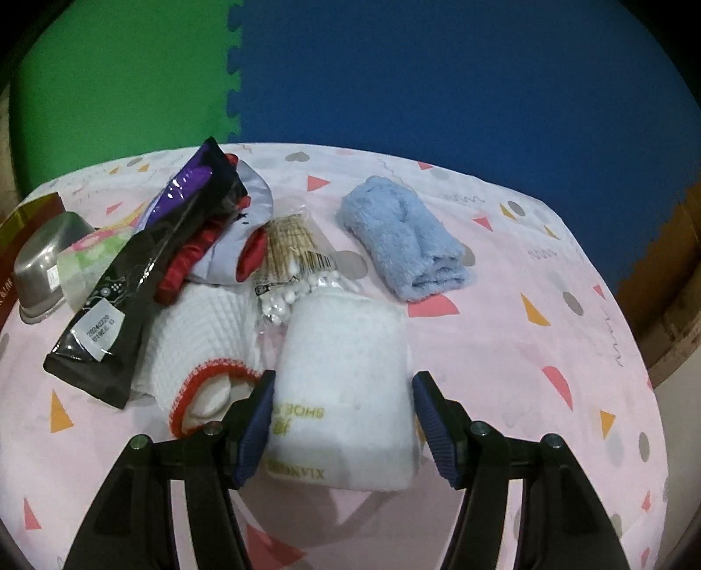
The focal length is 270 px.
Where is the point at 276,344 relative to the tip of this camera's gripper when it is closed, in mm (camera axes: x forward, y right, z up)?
(7, -38, 15)

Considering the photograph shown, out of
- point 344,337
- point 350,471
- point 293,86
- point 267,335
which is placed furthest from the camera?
point 293,86

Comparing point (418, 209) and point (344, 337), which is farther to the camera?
point (418, 209)

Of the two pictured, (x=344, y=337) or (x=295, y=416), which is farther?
(x=344, y=337)

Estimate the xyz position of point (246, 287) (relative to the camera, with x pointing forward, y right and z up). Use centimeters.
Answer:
(12.6, -4.9, 0.8)

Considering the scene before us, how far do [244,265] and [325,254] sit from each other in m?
0.05

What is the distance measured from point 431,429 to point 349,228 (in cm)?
16.8

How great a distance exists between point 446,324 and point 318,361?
0.309ft

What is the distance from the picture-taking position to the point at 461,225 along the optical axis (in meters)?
0.25

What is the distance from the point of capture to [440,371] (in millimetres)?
140

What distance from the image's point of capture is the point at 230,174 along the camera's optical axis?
14.0cm

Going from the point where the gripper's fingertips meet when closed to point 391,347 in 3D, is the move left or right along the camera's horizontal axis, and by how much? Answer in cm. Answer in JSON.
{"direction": "right", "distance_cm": 1.9}

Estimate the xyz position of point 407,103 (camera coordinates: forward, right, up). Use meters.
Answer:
(0.289, 0.084, 0.275)

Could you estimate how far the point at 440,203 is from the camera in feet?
0.89

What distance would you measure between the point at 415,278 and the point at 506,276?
0.371 feet

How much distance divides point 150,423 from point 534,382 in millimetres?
224

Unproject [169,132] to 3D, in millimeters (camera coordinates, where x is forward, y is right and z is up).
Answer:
(305, -292, 283)

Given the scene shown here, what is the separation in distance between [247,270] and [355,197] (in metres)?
0.12

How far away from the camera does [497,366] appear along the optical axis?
0.15 m

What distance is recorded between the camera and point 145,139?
0.30 metres

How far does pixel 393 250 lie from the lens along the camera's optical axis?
0.543 ft

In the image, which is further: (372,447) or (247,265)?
(247,265)

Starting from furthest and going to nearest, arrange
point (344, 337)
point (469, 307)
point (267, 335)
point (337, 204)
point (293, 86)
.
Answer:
point (293, 86) → point (337, 204) → point (469, 307) → point (267, 335) → point (344, 337)

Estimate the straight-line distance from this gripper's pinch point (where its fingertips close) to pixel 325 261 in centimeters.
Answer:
6.5

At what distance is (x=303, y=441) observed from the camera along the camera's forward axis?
8.7cm

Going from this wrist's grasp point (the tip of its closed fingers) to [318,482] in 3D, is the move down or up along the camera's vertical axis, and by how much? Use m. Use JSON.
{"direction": "down", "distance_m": 0.029}

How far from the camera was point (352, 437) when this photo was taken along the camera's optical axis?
0.09m
